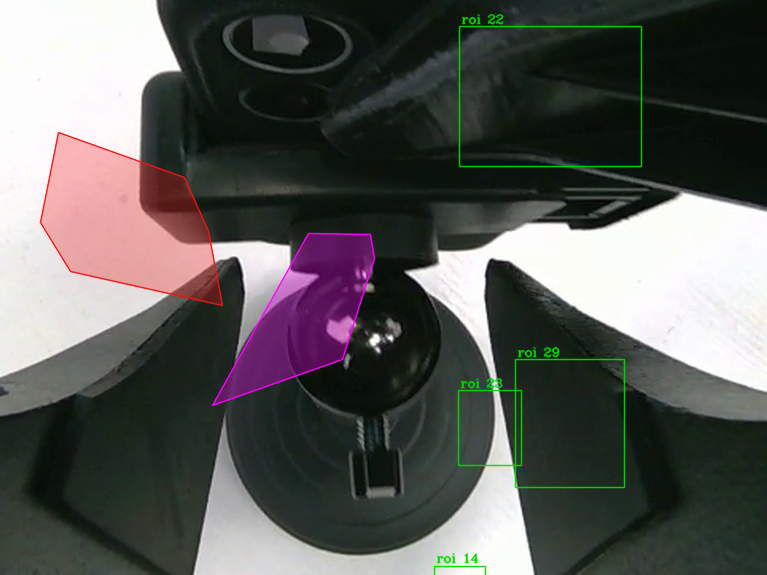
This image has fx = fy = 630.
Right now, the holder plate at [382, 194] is 2.0 in from the gripper tips.
